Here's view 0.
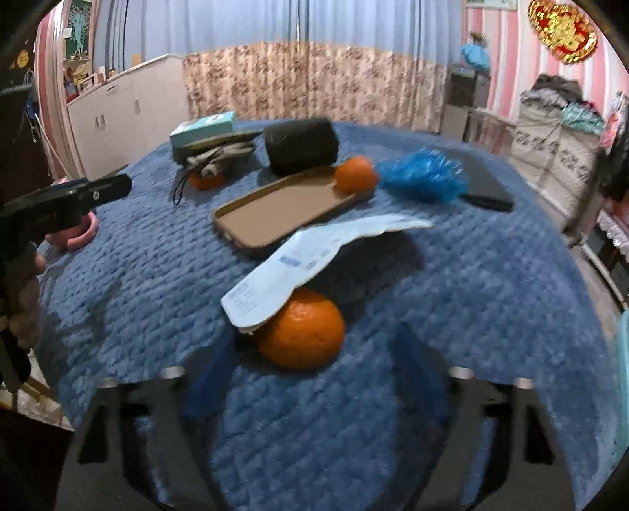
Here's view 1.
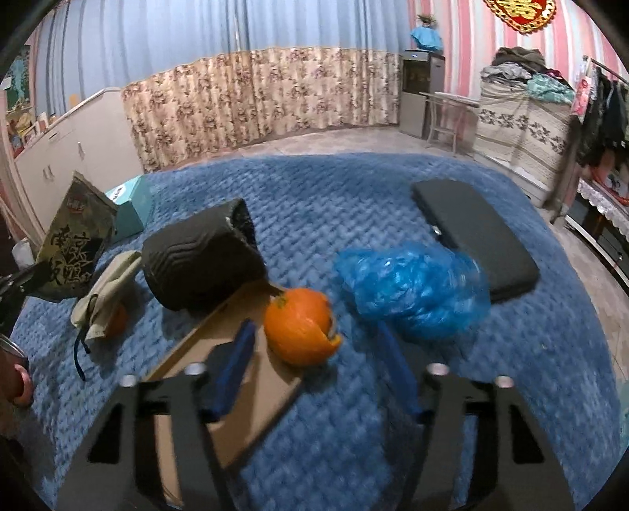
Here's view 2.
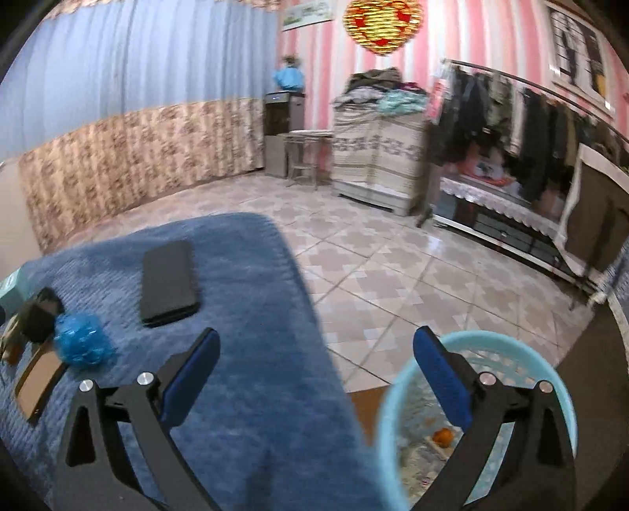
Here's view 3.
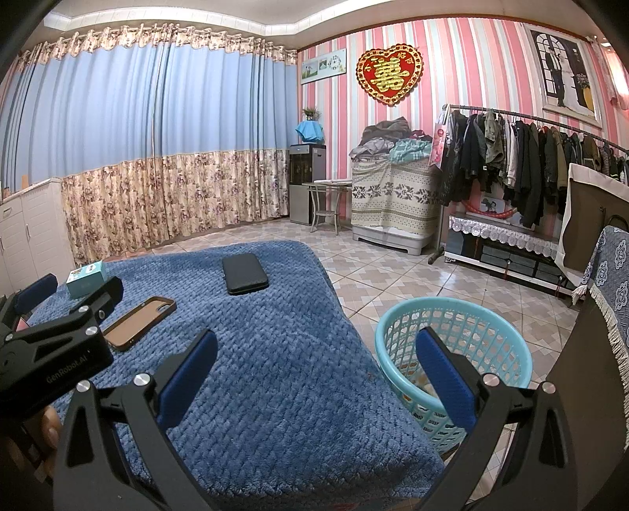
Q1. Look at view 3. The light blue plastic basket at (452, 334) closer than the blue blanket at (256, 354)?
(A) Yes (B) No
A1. (B)

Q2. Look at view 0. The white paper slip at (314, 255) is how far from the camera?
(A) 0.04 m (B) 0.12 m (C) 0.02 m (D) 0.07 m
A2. (B)

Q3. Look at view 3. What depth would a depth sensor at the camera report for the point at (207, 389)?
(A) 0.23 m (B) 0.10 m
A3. (A)

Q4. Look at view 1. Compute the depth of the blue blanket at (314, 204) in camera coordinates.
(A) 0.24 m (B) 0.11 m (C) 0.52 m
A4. (A)

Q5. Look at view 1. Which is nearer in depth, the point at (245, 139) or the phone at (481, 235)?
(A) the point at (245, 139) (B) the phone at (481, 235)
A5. (B)

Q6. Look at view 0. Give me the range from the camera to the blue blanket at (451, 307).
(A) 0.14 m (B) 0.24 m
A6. (A)

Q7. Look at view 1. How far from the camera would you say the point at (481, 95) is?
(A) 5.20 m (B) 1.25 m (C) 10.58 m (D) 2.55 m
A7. (B)

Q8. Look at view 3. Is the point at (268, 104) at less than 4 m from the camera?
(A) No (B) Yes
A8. (B)

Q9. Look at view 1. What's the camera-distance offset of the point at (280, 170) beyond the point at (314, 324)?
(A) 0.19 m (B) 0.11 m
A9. (A)

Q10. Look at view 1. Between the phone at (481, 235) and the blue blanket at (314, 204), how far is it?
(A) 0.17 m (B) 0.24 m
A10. (A)

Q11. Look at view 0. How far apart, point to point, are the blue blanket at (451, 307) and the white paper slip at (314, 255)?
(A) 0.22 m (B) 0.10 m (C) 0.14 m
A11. (B)

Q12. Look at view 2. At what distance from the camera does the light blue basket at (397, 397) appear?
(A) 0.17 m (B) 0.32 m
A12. (A)

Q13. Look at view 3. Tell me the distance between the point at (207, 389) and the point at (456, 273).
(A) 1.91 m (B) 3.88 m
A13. (A)

